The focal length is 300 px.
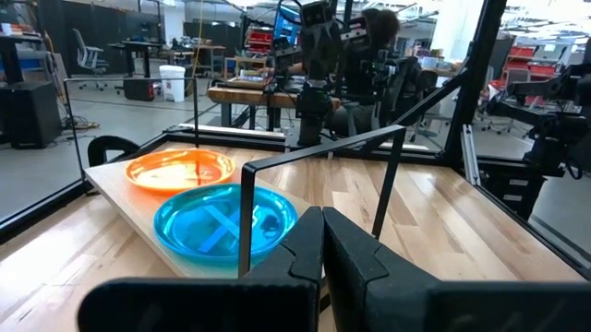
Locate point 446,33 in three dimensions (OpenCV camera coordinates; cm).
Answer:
(214.8, -194.7, 427.5)

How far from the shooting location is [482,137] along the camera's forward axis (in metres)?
4.238

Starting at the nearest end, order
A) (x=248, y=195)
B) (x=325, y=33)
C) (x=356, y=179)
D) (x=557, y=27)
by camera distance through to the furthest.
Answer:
(x=248, y=195)
(x=325, y=33)
(x=356, y=179)
(x=557, y=27)

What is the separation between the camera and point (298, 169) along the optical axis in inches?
26.23

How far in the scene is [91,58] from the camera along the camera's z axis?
15.132ft

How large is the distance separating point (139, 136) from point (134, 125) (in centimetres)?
41.0

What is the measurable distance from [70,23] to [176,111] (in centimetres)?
205.8

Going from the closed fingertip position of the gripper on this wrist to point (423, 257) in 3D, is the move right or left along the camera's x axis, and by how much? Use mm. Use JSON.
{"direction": "right", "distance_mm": 160}

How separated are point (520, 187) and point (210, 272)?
2.753ft

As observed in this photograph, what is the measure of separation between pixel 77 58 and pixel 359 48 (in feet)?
18.225

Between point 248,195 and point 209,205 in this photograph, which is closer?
point 248,195

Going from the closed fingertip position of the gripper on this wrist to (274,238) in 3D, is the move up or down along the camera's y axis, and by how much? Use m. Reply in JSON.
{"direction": "down", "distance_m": 0.057}

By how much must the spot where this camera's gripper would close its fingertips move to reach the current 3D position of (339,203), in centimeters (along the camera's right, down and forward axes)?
(6.4, 4.3, 42.1)

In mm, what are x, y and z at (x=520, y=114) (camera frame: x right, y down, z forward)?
(578, -139, 767)

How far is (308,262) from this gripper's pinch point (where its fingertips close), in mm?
46

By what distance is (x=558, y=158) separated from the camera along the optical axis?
0.742 meters

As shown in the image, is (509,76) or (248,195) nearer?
(248,195)

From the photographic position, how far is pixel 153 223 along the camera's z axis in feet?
1.044

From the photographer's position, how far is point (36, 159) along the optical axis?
2650 millimetres

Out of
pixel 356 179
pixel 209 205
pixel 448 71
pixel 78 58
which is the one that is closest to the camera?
pixel 209 205

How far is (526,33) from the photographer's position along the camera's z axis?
4.308 m

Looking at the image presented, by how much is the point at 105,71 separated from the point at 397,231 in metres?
5.599

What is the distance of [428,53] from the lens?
13.404 ft

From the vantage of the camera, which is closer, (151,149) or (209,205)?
(209,205)

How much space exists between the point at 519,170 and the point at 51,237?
0.976 metres

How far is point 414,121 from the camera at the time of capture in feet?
2.376

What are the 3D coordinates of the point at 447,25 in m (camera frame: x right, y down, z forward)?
(2.144, -2.050, 4.238)
